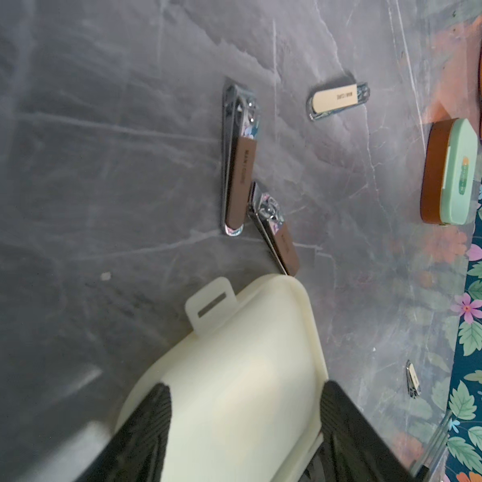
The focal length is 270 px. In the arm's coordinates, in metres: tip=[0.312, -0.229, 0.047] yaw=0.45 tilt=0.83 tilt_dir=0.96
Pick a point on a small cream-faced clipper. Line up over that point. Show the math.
Small cream-faced clipper: pixel (415, 390)
Where the gripper would land: (198, 358)
Gap right in the image ~ 0.326 m
Gap up in the image ~ -0.157 m
Image right, in the arm's axes = (cos(yaw), sin(yaw)) = (cos(0.45), sin(0.45)) = (0.900, 0.435)
Image up, in the arm's axes = (-sin(yaw), cos(yaw)) = (-0.435, 0.900)
Move = gap right * image right + gap up * image up = 0.326 * (0.900, 0.435) + (-0.157) * (-0.435, 0.900) = (0.362, 0.001) m
Goal = tip + move = (0.312, -0.229) + (0.362, 0.001) = (0.674, -0.228) m
Length of the move = sqrt(0.362**2 + 0.001**2) = 0.362 m
Lined up already (within 0.02 m)? 0.362 >= 0.02, so no
